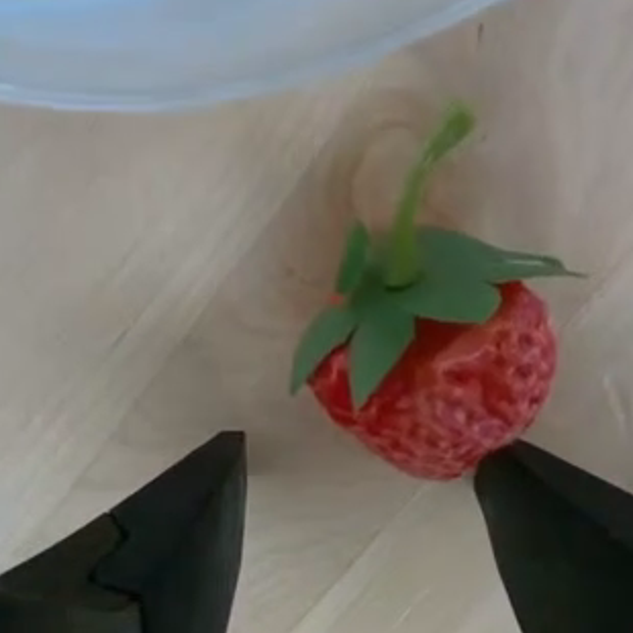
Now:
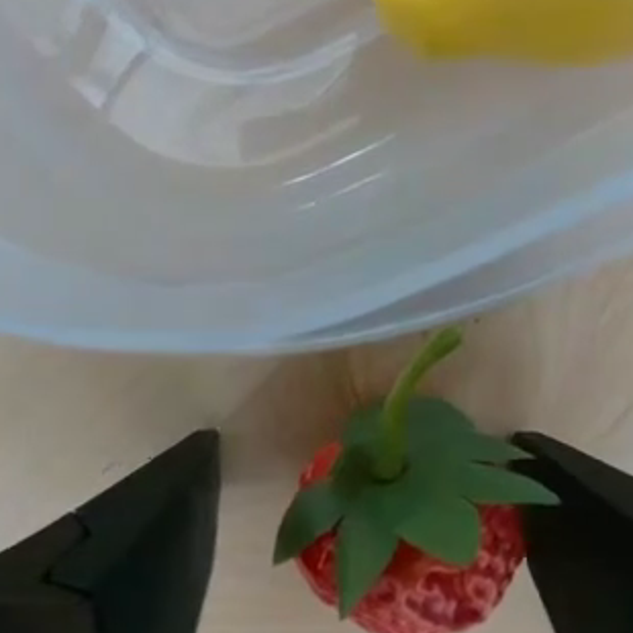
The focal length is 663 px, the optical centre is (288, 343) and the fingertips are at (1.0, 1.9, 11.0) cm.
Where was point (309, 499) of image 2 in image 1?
[320, 323]
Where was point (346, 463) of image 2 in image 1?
[358, 284]
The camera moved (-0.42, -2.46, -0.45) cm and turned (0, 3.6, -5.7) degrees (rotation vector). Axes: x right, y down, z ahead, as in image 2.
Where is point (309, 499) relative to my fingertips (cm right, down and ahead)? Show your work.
In image 1: (320, 323)
Lens distortion: small
Corrected for the turn = (320, 323) rotated by (0, -3.6, 5.7) degrees = (280, 324)
Shift in y = 324 − 499 = -175 px
Pixels from centre = 324 − 343 = -19 px
Depth = (focal length × move down − pixels from centre × move ahead) ÷ shift = (663 × (-2.46) − (-19) × (-0.45)) ÷ (-175) = (-1630.98 − 8.55) ÷ (-175) = -1639.53 ÷ (-175) = 9.4 cm
Right of the camera = (x − centre x) × depth ÷ focal length = (309 − 288) × 9.4 ÷ 663 = 0.3 cm
Down from the camera = (y − centre y) × depth ÷ focal length = (499 − 343) × 9.4 ÷ 663 = 2.2 cm
From the fingertips = (right, down, depth) − fingertips = (0.3, 2.2, 9.4) − (1.0, 1.9, 11.0) = (-0.7, 0.3, -1.6) cm
Would closing now pinch that exact spot? yes
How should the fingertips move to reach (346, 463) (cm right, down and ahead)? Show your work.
In image 1: (358, 284)
Lens distortion: small
Corrected for the turn = (358, 284) rotated by (0, -3.6, 5.7) degrees = (322, 289)
Shift in y = 289 − 463 = -174 px
Pixels from centre = 289 − 343 = -54 px
Depth = (focal length × move down − pixels from centre × move ahead) ÷ shift = (663 × (-2.46) − (-54) × (-0.45)) ÷ (-174) = (-1630.98 − 24.3) ÷ (-174) = -1655.28 ÷ (-174) = 9.5 cm
Right of the camera = (x − centre x) × depth ÷ focal length = (346 − 288) × 9.5 ÷ 663 = 0.8 cm
Down from the camera = (y − centre y) × depth ÷ focal length = (463 − 343) × 9.5 ÷ 663 = 1.7 cm
From the fingertips = (right, down, depth) − fingertips = (0.8, 1.7, 9.5) − (1.0, 1.9, 11.0) = (-0.2, -0.2, -1.5) cm
Would closing now pinch that exact spot? yes
